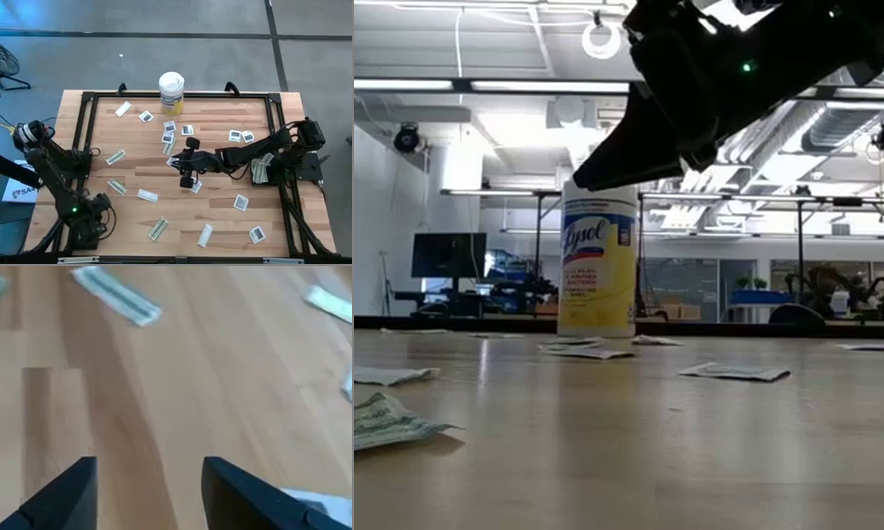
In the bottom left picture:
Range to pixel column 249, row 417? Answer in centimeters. ~31.8 cm
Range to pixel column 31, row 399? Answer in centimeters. ~26.8 cm
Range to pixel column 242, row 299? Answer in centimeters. ~42.4 cm
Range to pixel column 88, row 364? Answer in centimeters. ~30.5 cm
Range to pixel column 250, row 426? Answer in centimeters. ~31.2 cm
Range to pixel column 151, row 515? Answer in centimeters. ~24.1 cm
